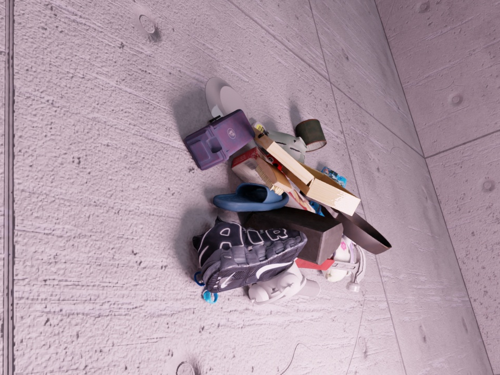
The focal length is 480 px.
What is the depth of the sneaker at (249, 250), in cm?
97.0
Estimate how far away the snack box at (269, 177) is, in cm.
121.3
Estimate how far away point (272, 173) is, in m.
1.063
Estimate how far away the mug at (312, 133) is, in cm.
152.6
